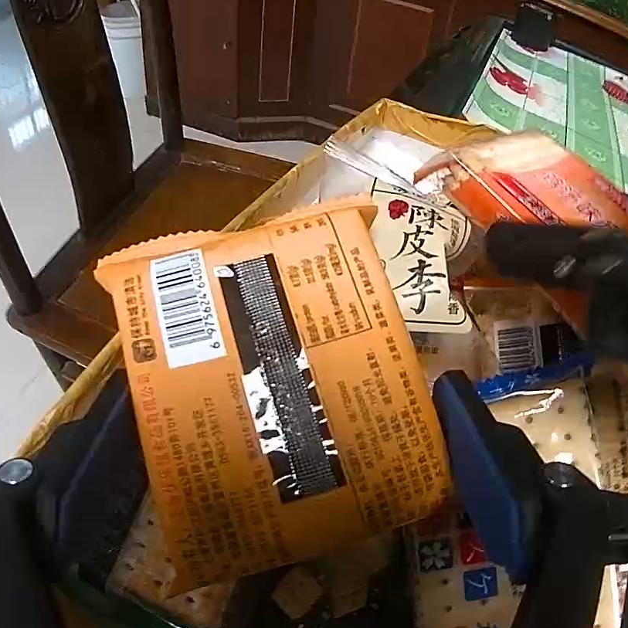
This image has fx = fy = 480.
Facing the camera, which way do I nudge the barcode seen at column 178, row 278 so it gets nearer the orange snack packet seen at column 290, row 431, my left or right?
left
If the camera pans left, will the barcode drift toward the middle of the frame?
yes
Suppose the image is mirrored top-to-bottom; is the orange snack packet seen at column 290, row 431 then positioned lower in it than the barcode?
no
